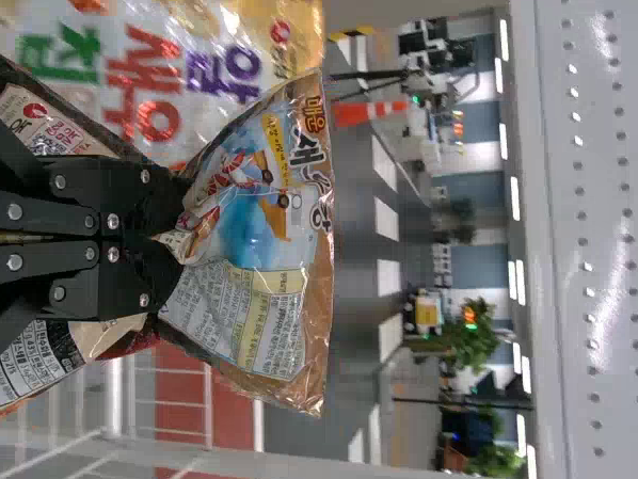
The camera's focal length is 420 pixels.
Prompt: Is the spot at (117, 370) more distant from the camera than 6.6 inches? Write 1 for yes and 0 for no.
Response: 1

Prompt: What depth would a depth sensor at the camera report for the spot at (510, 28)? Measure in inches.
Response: about 10.6 inches

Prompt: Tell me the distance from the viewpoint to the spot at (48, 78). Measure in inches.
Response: about 10.4 inches

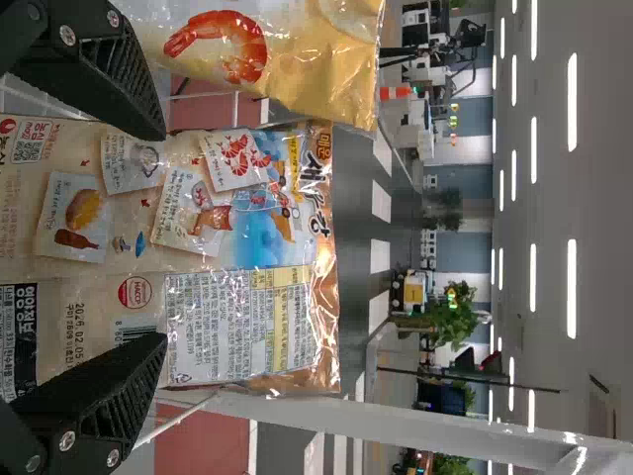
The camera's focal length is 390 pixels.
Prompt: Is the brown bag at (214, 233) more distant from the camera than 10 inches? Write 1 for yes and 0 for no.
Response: 0

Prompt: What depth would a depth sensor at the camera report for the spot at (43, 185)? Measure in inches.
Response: about 6.8 inches

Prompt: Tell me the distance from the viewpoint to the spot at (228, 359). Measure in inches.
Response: about 7.7 inches

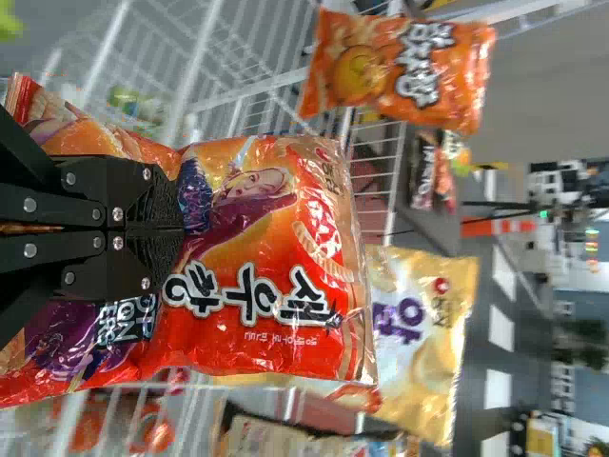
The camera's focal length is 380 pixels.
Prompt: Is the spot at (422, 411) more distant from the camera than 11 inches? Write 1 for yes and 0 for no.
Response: 1

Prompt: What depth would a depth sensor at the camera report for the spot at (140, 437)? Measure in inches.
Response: about 17.7 inches

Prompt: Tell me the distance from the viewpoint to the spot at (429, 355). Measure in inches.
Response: about 13.8 inches

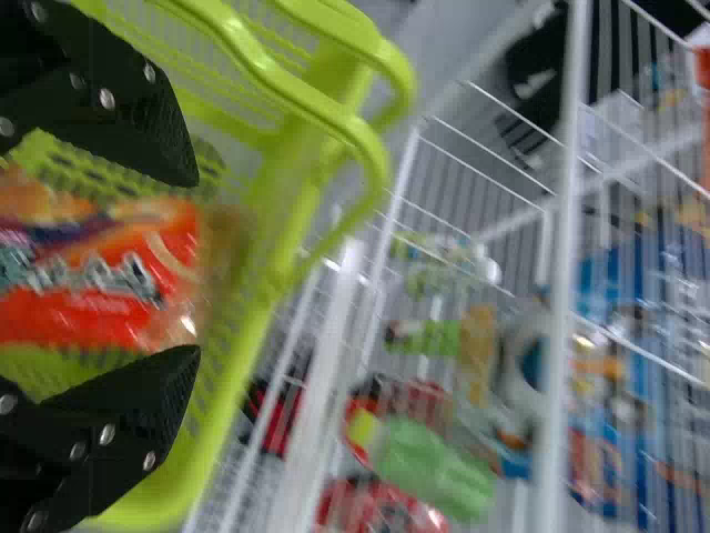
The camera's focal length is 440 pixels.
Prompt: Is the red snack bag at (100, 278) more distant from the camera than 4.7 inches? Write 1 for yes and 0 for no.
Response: 1

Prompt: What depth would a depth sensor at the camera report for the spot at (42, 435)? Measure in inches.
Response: about 4.0 inches

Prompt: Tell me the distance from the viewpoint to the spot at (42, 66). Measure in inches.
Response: about 3.5 inches

